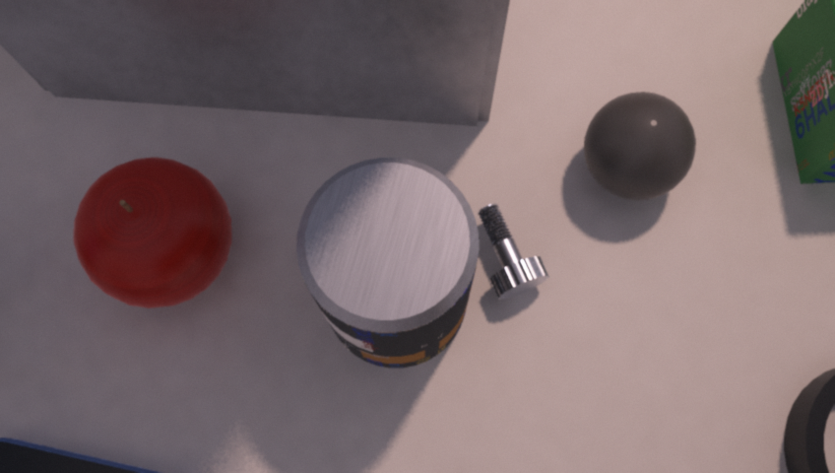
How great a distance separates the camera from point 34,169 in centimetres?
44.4

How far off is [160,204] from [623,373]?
0.804ft

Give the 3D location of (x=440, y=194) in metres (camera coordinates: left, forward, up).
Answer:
(-0.009, 0.320, 0.017)

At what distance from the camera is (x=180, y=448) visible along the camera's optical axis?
15.65 inches

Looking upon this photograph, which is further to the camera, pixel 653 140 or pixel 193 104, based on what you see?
pixel 193 104

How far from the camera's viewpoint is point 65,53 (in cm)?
40.7

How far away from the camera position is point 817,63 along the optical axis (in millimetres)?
412

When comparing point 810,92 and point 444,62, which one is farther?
point 810,92

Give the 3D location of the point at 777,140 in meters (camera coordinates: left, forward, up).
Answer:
(-0.204, 0.445, 0.054)

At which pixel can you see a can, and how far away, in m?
(390, 259), 0.312 m

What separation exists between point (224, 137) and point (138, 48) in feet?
0.236

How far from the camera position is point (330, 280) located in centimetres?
30.9

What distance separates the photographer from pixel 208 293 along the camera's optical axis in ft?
1.383

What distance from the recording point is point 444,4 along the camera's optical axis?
337mm

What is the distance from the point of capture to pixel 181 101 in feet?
1.476

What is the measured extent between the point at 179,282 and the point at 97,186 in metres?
0.060

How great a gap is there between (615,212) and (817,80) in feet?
0.406

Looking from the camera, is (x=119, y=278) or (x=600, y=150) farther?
(x=600, y=150)

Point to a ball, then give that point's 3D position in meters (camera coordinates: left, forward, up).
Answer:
[639,146], at (-0.109, 0.386, 0.044)
